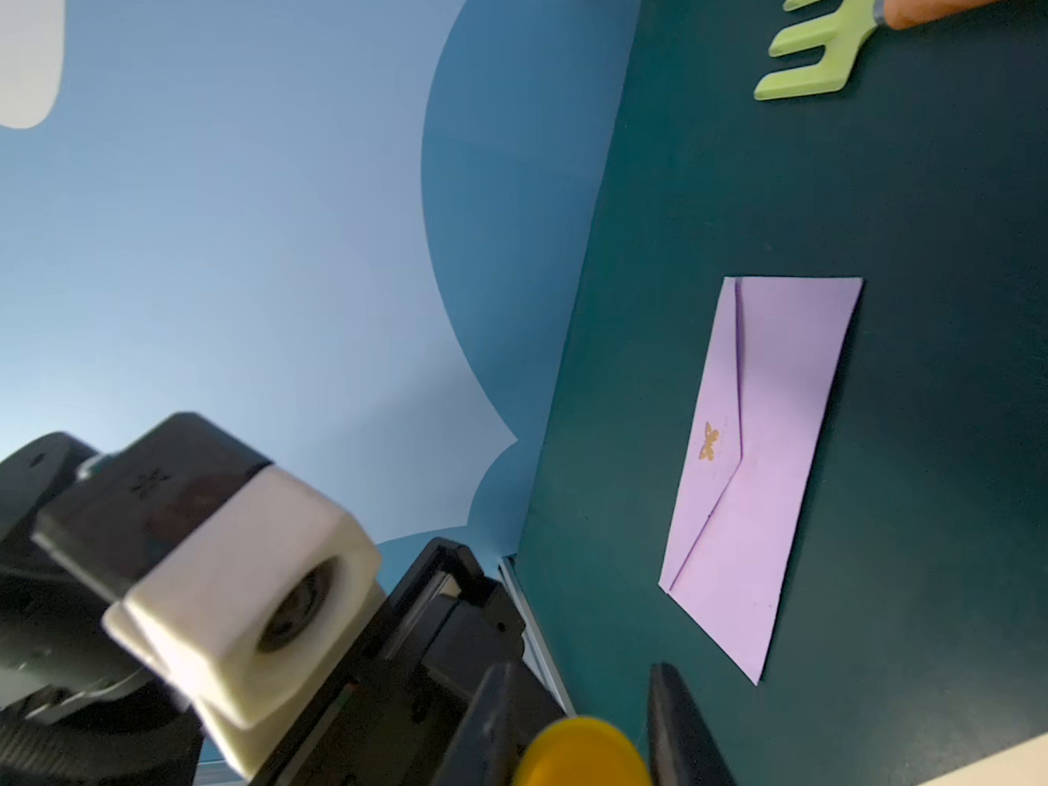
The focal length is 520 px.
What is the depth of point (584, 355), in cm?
57.3
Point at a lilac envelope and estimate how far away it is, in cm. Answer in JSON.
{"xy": [779, 325], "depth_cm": 32.0}
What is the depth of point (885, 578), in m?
0.242
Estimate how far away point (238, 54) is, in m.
0.479
